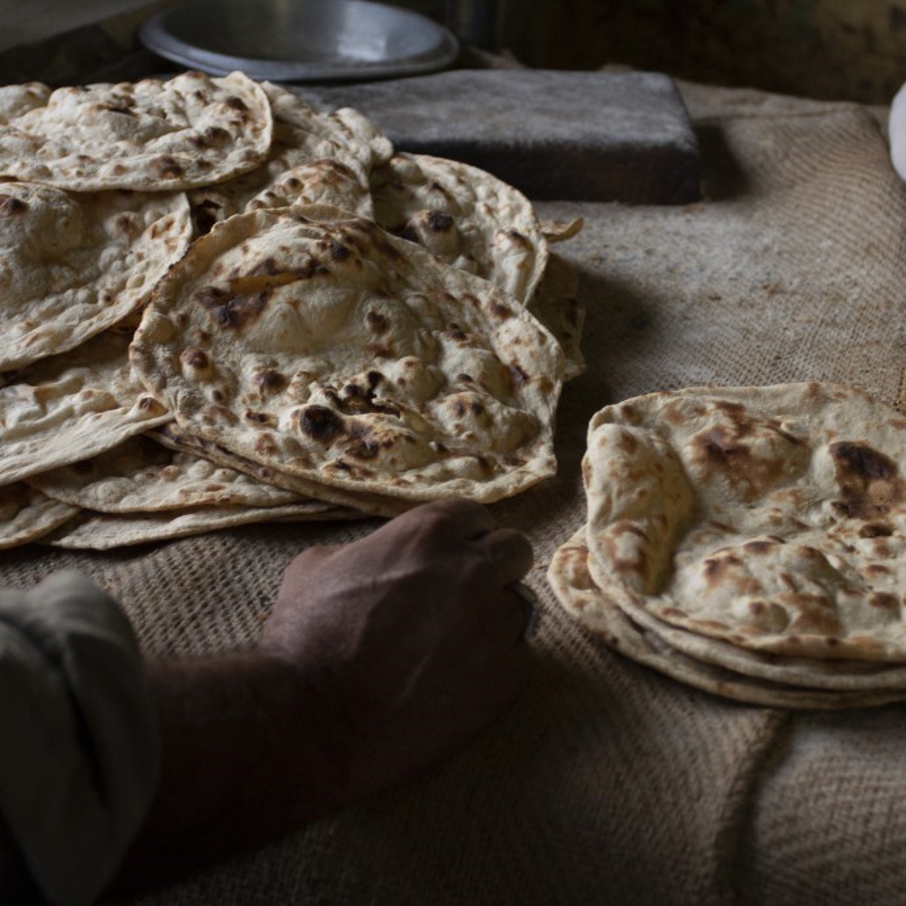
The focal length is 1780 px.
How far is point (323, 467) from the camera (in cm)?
91.5
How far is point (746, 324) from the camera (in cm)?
117.1
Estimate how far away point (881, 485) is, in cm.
89.2
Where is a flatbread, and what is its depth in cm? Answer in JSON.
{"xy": [353, 358], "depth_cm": 99.5}
